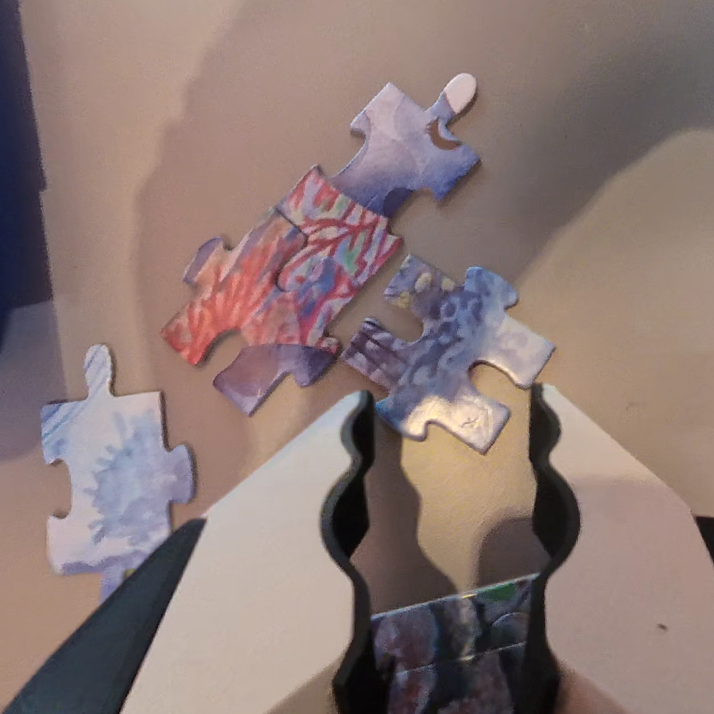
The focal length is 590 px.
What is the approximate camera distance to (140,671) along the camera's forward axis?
0.069 metres

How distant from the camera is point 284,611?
7.5 cm

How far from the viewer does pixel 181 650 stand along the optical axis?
7.1 centimetres

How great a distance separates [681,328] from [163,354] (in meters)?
0.140

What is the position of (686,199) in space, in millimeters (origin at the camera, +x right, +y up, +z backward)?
(87, 41, -152)

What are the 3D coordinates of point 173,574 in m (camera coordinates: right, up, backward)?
(-0.025, -0.031, -0.084)

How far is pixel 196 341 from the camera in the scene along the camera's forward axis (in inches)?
6.82

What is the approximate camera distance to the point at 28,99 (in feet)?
0.672

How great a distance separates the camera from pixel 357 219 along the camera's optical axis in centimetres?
17.2

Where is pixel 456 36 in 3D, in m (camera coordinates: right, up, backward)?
(0.030, 0.086, -0.178)

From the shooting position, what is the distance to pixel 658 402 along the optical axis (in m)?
0.141

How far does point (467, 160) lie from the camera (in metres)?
0.168

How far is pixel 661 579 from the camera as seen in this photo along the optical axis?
72 millimetres
